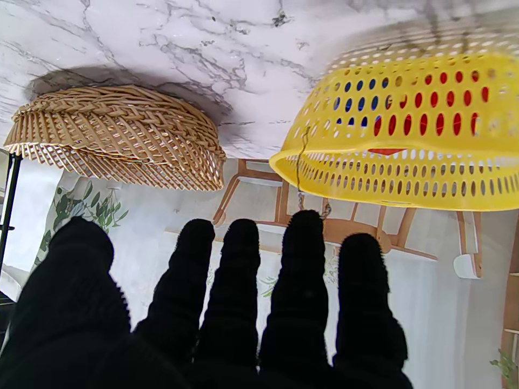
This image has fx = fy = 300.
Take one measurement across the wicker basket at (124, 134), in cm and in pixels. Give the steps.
Physical span ~ 24.5 cm
Edge pixels: (14, 115), (222, 149)
Span in the image = sqrt((222 - 14)**2 + (149 - 115)**2) = 211 px
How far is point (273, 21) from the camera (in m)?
0.170
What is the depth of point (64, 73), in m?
0.290
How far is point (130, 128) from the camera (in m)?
0.265
